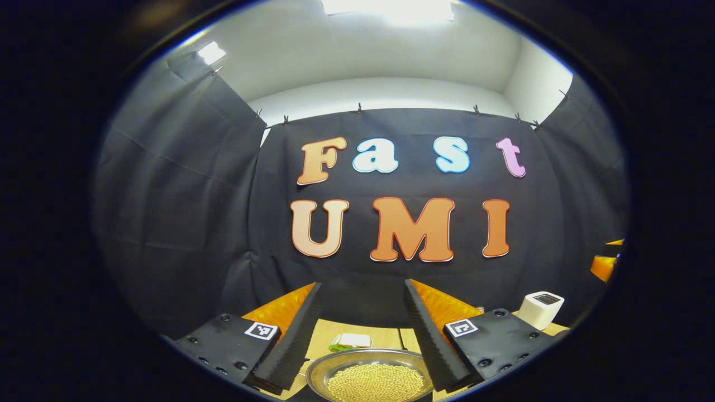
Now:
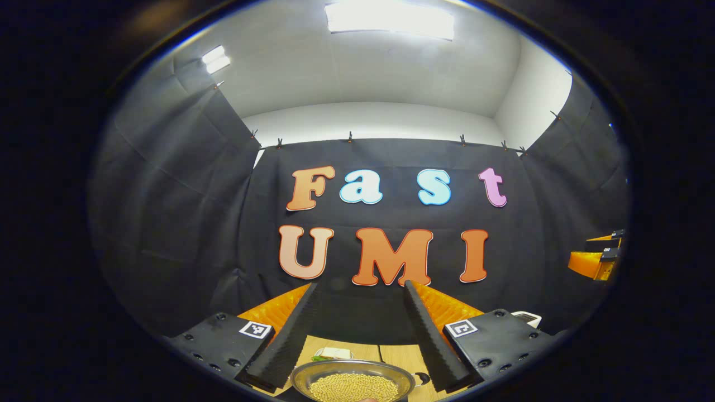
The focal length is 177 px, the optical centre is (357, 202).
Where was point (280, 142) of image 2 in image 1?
[286, 118]
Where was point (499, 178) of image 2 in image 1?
[517, 149]
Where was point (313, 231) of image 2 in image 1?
[326, 204]
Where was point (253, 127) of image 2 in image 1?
[257, 107]
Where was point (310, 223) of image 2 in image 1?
[323, 196]
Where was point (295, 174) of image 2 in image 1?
[304, 148]
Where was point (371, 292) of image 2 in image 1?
[390, 268]
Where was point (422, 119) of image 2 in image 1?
[432, 92]
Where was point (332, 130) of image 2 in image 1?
[340, 104]
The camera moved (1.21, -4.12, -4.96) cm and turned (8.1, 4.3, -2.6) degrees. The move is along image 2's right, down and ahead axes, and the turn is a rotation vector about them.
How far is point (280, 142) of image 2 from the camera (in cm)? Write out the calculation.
Match in image 1: (286, 118)
Lens distortion: too large to triangulate
Depth by eye ≈ 123.4 cm
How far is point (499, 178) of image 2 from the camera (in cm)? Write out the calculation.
Match in image 1: (517, 149)
Lens distortion: too large to triangulate
Depth by eye ≈ 76.9 cm
